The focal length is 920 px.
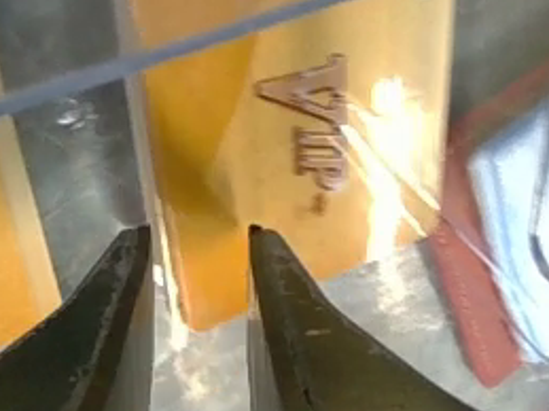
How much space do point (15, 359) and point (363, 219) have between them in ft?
0.274

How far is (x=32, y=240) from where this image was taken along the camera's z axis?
16.3 centimetres

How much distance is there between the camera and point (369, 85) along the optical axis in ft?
0.480

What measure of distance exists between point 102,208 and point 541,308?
0.429 ft

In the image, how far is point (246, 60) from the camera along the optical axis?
0.432 feet

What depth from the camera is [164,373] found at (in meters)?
0.206

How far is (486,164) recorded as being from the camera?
0.668ft

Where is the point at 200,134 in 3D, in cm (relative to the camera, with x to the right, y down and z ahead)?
(-1.1, -1.1, 13.7)

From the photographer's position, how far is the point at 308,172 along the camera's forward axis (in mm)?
151

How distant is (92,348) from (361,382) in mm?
28

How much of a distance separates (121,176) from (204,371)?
6.4cm

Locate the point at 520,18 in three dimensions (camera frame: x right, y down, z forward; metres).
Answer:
(0.050, -0.039, 0.191)

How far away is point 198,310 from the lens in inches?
6.23

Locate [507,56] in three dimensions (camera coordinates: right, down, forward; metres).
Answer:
(0.049, -0.032, 0.195)

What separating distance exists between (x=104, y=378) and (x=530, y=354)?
0.203 metres

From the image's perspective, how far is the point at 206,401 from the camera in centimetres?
22.1

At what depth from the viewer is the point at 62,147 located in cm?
15.7
